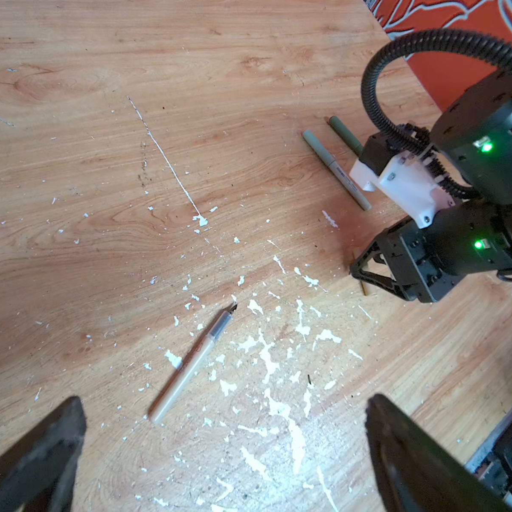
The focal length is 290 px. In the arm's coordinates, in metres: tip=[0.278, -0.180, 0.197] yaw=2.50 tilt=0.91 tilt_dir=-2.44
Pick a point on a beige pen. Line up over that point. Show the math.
Beige pen: pixel (190, 366)
Spot straight below the gripper: (163, 394)
Offset right in the image ≈ 0.022 m
Offset up in the image ≈ 0.022 m
Image right, in the arm's axes = (cos(yaw), sin(yaw)) = (cos(2.50), sin(2.50)) = (-0.801, 0.598)
Image up, in the arm's axes = (-sin(yaw), cos(yaw)) = (-0.598, -0.801)
Move = offset right · image right + offset up · image up = 0.022 · (-0.801, 0.598) + 0.022 · (-0.598, -0.801) = (-0.031, -0.004) m
New position = tip + move = (0.278, -0.180) + (-0.031, -0.004) = (0.247, -0.184) m
Distance to move = √((-0.031)² + (-0.004)²) = 0.031 m
Lined up already (within 0.02 m)? 0.031 ≥ 0.02, so no
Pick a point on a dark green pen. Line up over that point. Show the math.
Dark green pen: pixel (344, 135)
Spot straight below the gripper: (163, 394)
Offset right in the image ≈ 0.245 m
Offset up in the image ≈ 0.330 m
Image right, in the arm's axes = (cos(yaw), sin(yaw)) = (cos(2.50), sin(2.50)) = (-0.801, 0.598)
Image up, in the arm's axes = (-sin(yaw), cos(yaw)) = (-0.598, -0.801)
Move = offset right · image right + offset up · image up = 0.245 · (-0.801, 0.598) + 0.330 · (-0.598, -0.801) = (-0.394, -0.118) m
New position = tip + move = (0.278, -0.180) + (-0.394, -0.118) = (-0.116, -0.298) m
Distance to move = √((-0.394)² + (-0.118)²) = 0.411 m
Lined up already (within 0.02 m)? 0.411 ≥ 0.02, so no
